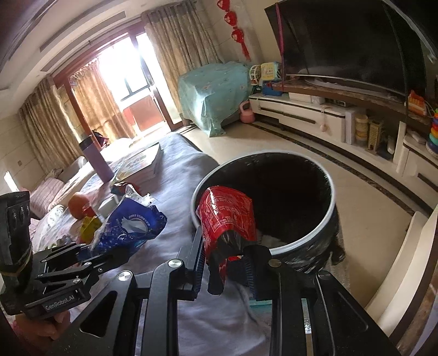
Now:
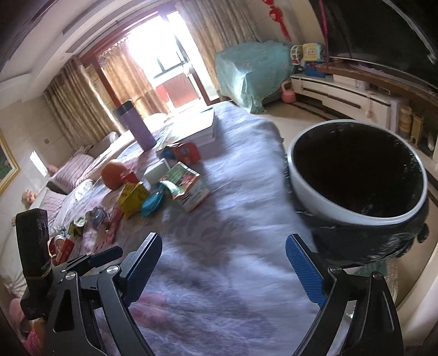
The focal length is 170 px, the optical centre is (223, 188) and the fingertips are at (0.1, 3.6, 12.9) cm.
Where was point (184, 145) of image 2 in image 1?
[126, 184]
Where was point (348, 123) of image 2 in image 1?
[263, 153]
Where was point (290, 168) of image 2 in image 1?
[190, 208]
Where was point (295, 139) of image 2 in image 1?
[205, 178]
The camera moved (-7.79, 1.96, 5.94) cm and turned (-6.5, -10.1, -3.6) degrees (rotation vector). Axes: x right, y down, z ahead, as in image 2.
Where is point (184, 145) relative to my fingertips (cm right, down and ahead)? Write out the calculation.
Match in image 1: (126, 184)
Lens distortion: too large to triangulate
Estimated depth ≈ 30.7 cm
Right of the camera ≈ -7.4 cm
Down from the camera ≈ -8.2 cm
From the fingertips = (right, down, depth) - fingertips = (-7.4, -8.2, 30.7) - (0.1, 3.6, 12.9) = (-7.5, -11.8, 17.8) cm
Between the fingers? no
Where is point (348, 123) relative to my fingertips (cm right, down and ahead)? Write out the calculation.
Match in image 1: (263, 153)
Lens distortion: too large to triangulate
Estimated depth ≈ 20.6 cm
Right of the camera ≈ 20.4 cm
Down from the camera ≈ -10.8 cm
From the fingertips = (right, down, depth) - fingertips = (20.4, -10.8, 20.6) - (0.1, 3.6, 12.9) = (20.3, -14.4, 7.7) cm
Between the fingers? no
